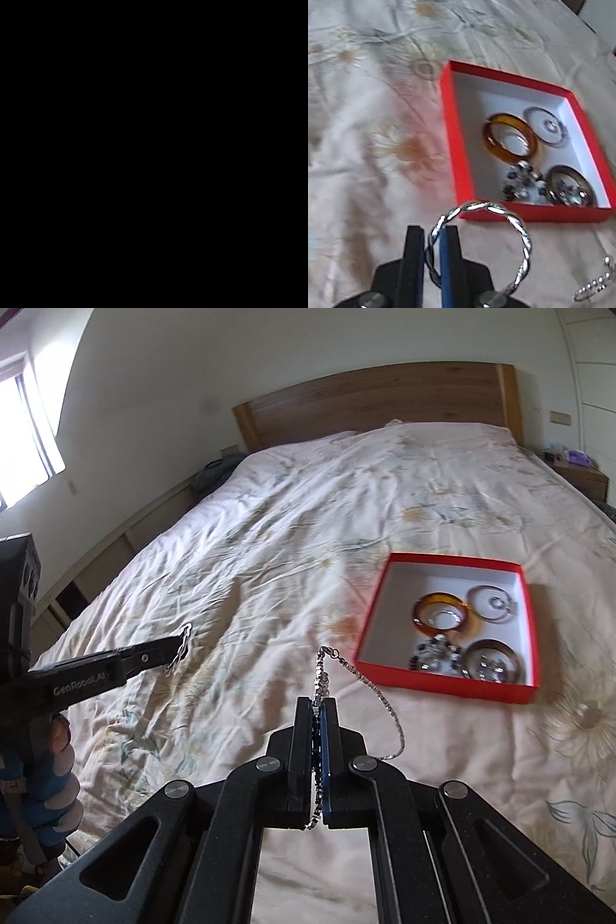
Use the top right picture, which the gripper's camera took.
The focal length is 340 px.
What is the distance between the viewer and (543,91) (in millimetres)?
485

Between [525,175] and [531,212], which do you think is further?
[525,175]

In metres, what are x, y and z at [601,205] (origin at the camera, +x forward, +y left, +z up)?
(0.404, -0.181, -0.066)

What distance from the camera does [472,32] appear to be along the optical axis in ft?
1.931

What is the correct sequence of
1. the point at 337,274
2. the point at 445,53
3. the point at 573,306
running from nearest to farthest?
the point at 337,274 → the point at 573,306 → the point at 445,53

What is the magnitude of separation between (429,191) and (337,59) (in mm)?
224

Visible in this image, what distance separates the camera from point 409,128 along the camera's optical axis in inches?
14.68

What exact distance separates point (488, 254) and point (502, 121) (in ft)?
0.605

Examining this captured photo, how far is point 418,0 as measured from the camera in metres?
0.611

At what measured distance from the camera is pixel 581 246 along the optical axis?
0.356 meters

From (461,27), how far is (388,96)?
27.7 centimetres

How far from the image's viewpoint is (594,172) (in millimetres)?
427

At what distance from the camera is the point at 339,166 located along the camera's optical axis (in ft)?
1.036

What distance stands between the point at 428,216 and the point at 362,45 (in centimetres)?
25.8

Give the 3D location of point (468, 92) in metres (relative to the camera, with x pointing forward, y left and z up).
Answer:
(0.448, -0.010, 0.082)

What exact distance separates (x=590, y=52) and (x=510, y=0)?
247 millimetres

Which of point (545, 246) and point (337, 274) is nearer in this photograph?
point (337, 274)

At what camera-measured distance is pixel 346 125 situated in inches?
13.85

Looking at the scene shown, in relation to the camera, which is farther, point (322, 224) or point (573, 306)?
point (573, 306)

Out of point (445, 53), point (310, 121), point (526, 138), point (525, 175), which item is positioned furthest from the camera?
point (445, 53)

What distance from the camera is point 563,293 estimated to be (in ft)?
0.997

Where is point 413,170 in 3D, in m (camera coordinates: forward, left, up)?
(0.346, 0.050, -0.017)

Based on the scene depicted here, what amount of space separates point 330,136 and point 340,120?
0.027m
